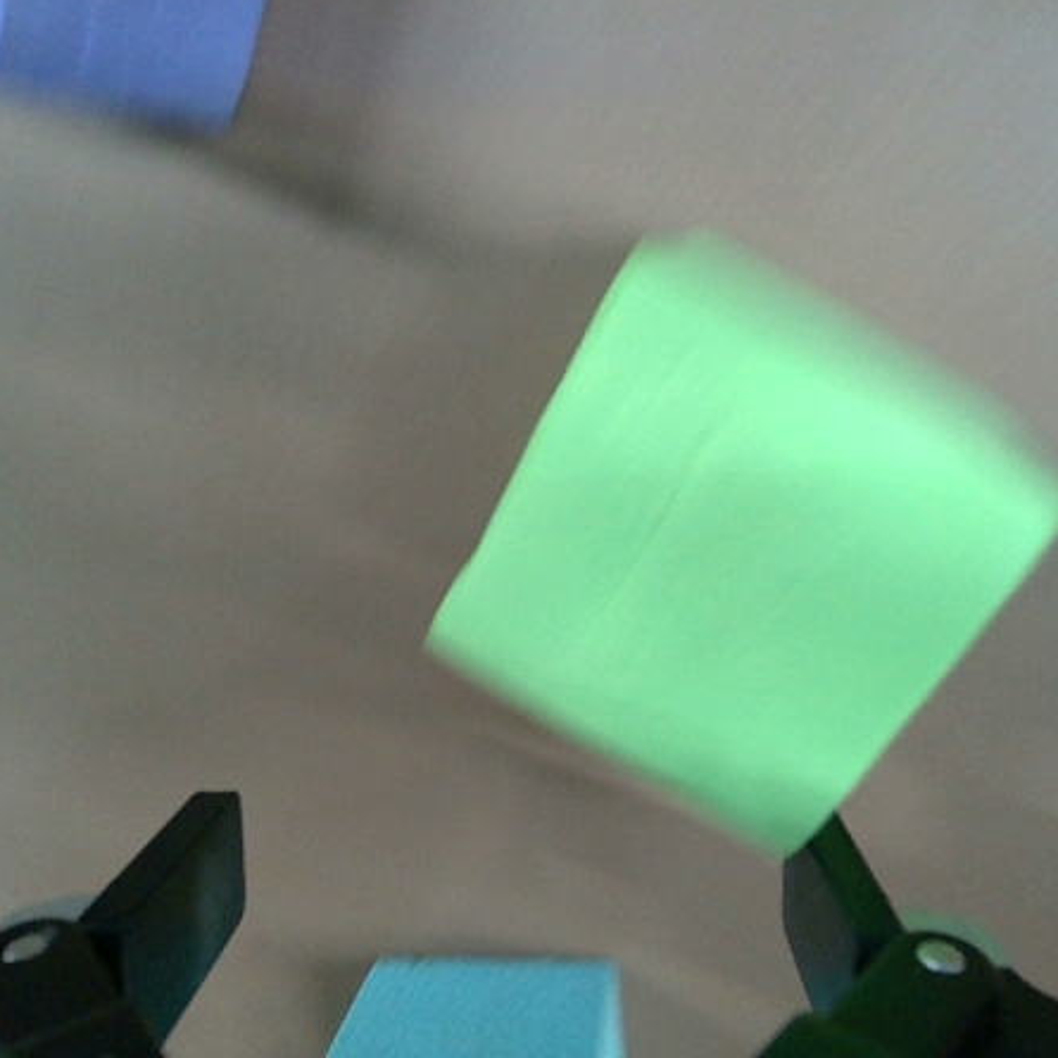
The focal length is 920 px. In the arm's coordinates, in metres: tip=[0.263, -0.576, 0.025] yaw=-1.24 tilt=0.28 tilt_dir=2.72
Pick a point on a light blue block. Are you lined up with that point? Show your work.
Light blue block: pixel (483, 1014)
Spot straight below the gripper: (555, 745)
Error right in the image ≈ -0.014 m
Error up in the image ≈ -0.060 m
Image right, in the arm's axes = (cos(yaw), sin(yaw)) = (cos(-1.24), sin(-1.24)) = (0.325, -0.946)
Image up, in the arm's axes = (-sin(yaw), cos(yaw)) = (0.946, 0.325)
Move = error right × image right + error up × image up = -0.014 × (0.325, -0.946) + (-0.060) × (0.946, 0.325) = (-0.061, -0.006) m
Goal = tip + move = (0.263, -0.576) + (-0.061, -0.006) = (0.202, -0.582) m
Length of the move = √((-0.061)² + (-0.006)²) = 0.061 m
Lined up (within 0.02 m)? 0.061 ≥ 0.02, so no
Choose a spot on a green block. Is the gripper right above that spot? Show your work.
Green block: pixel (757, 562)
Spot straight below the gripper: (555, 745)
Error right in the image ≈ 0.041 m
Error up in the image ≈ 0.066 m
Image right, in the arm's axes = (cos(yaw), sin(yaw)) = (cos(-1.24), sin(-1.24)) = (0.325, -0.946)
Image up, in the arm's axes = (-sin(yaw), cos(yaw)) = (0.946, 0.325)
Move = error right × image right + error up × image up = 0.041 × (0.325, -0.946) + 0.066 × (0.946, 0.325) = (0.076, -0.017) m
Goal = tip + move = (0.263, -0.576) + (0.076, -0.017) = (0.339, -0.593) m
Length of the move = √(0.076² + (-0.017)²) = 0.078 m
Lined up (within 0.02 m)? 0.078 ≥ 0.02, so no
